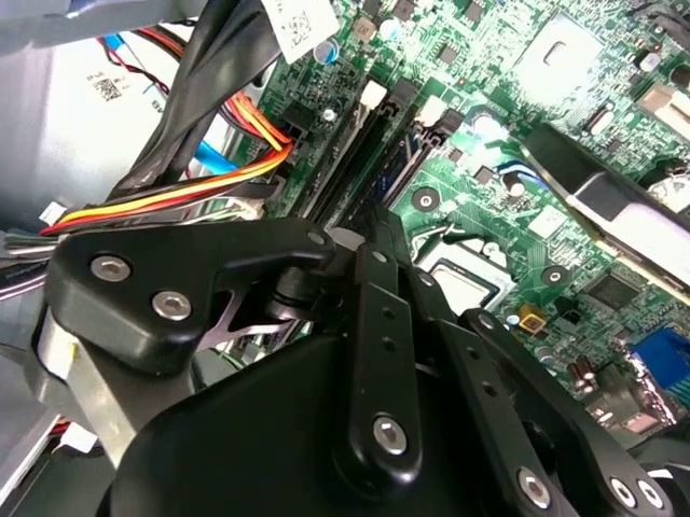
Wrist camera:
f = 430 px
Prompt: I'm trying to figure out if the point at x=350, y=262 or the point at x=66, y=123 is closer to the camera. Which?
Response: the point at x=350, y=262

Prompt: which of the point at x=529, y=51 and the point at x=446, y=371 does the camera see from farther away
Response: the point at x=529, y=51

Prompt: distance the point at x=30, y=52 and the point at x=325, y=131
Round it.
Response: 0.13 metres

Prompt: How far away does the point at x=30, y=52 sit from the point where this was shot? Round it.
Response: 0.18 metres

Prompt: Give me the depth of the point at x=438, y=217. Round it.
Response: 0.19 metres

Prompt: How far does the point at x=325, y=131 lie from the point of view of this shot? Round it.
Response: 0.17 metres

